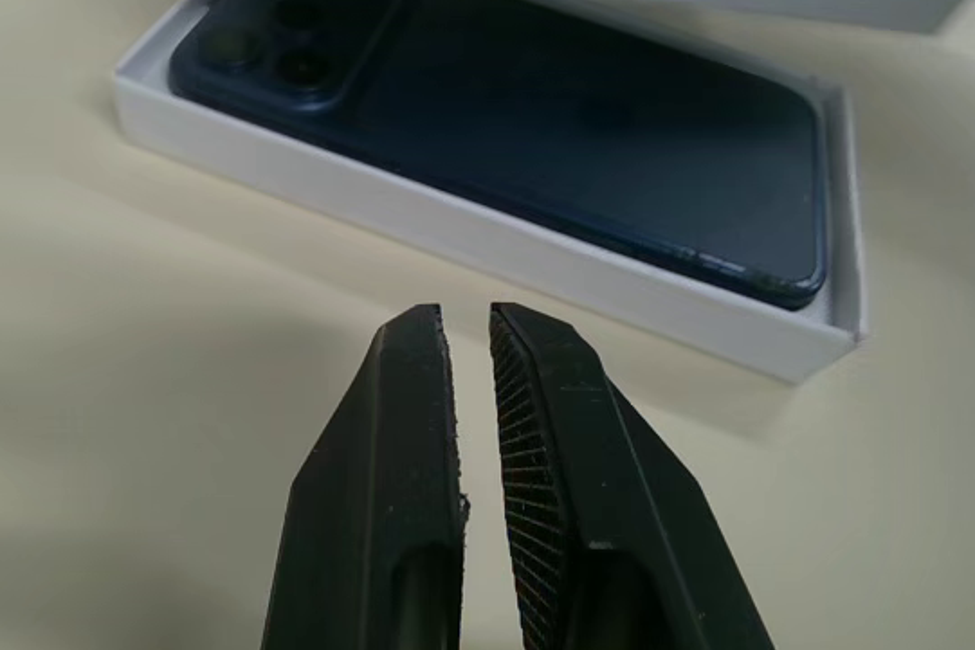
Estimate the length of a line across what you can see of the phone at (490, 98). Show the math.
True size ≈ 16.4 cm
Opposite edges: (211, 5), (824, 210)
Apparent size = √((824 - 211)² + (210 - 5)²) = 646 px
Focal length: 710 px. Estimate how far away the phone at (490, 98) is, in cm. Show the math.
Depth = focal length × true size / apparent size = 710 × 16.4 / 646 = 18.0 cm
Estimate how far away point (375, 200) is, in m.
0.162
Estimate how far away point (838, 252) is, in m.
0.178
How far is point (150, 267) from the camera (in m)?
0.156
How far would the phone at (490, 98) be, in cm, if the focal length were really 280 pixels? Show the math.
Depth = focal length × true size / apparent size = 280 × 16.4 / 646 = 7.1 cm
